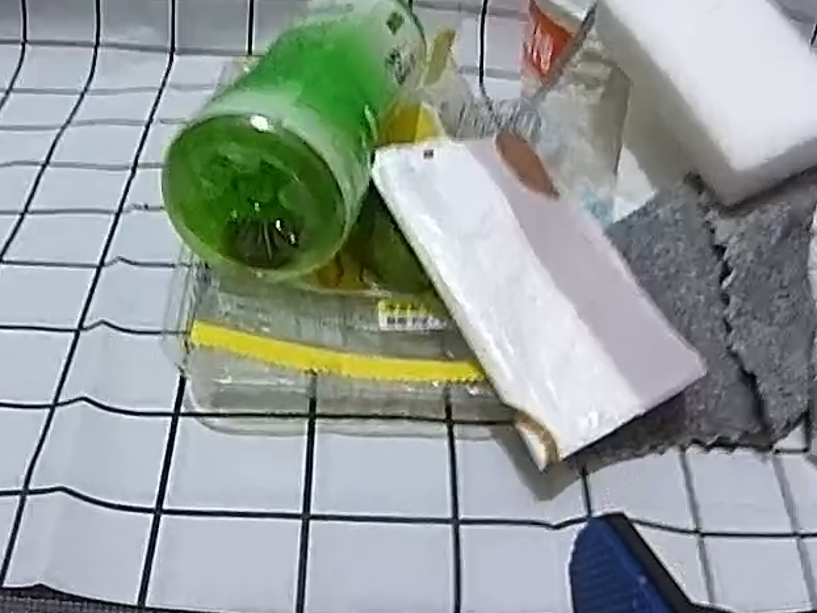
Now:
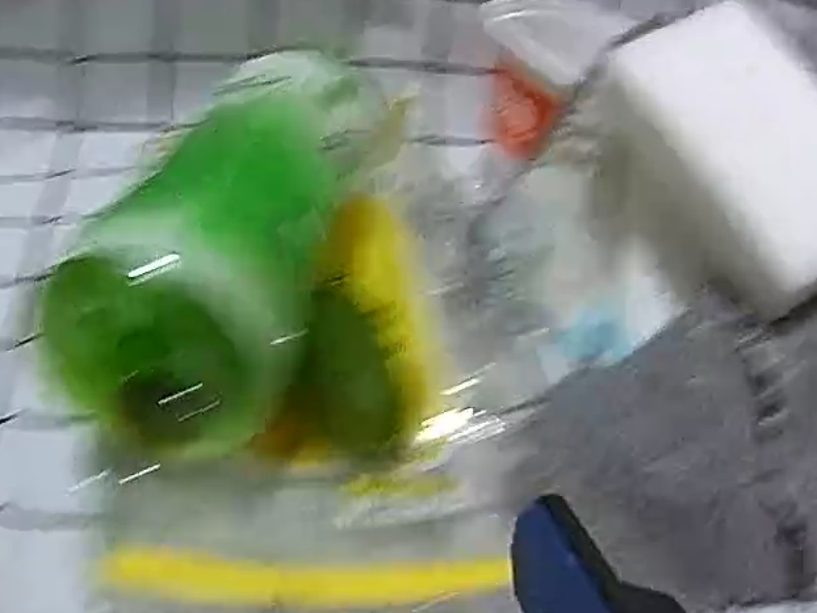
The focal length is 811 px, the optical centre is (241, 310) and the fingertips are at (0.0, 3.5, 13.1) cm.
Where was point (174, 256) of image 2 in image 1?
[282, 119]
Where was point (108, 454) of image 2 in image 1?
[191, 288]
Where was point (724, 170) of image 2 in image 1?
[690, 82]
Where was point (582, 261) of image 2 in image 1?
[586, 163]
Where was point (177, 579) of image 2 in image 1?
[251, 362]
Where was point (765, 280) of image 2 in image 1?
[719, 169]
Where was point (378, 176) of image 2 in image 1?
[425, 92]
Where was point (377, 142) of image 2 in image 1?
[422, 66]
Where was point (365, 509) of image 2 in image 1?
[400, 319]
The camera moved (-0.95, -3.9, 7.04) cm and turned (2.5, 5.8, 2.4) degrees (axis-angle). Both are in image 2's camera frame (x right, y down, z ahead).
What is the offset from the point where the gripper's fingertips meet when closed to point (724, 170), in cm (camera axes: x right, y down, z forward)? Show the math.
In image 1: (690, 82)
Lens distortion: noticeable, but triangulation still works here
Corrected for the turn = (690, 82) rotated by (-2.5, -5.8, -2.4) degrees = (575, 114)
Disparity in x = 575 - 724 = -149 px
Pixels from centre = 575 - 241 = 334 px
Depth = (focal length * move right - pixels from centre * move ahead) / disparity = (811 * (-0.95) - 334 * 7.04) / (-149) = (-770.45 - 2351.36) / (-149) = -3121.81 / (-149) = 21.0 cm
Right of the camera ≈ 14.5 cm
Down from the camera ≈ -4.2 cm
From the fingertips = (right, down, depth) - fingertips = (14.5, -4.2, 21.0) - (0.0, 3.5, 13.1) = (14.5, -7.7, 7.9) cm
Would the fingertips close on that exact spot? no
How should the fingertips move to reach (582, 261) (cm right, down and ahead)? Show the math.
In image 1: (586, 163)
Lens distortion: too large to triangulate
Estimated depth ≈ 28.7 cm
Right of the camera ≈ 12.9 cm
Down from the camera ≈ -1.8 cm
From the fingertips = (right, down, depth) - fingertips = (12.9, -1.8, 28.7) - (0.0, 3.5, 13.1) = (12.9, -5.3, 15.6) cm
Would the fingertips close on that exact spot? no
